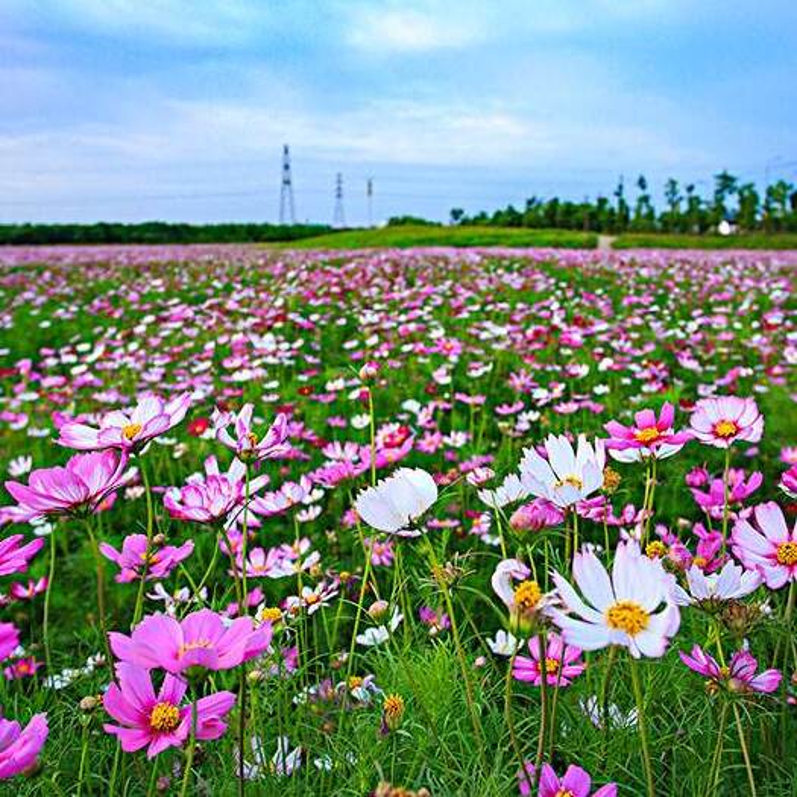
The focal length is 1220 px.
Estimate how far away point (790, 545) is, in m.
0.803
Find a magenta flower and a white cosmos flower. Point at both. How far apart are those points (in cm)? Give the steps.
Magenta flower: pixel (192, 642), depth ≈ 66.9 cm
White cosmos flower: pixel (618, 603), depth ≈ 66.8 cm
Offset in the image plane ≈ 23.5 cm
Depth offset = 66.9 − 66.8 = 0.1 cm
Straight-line distance = √(offset in the image plane² + depth offset²) = √(23.5² + 0.1²) = 23.5 cm
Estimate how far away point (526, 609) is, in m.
0.638
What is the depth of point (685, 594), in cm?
75.5
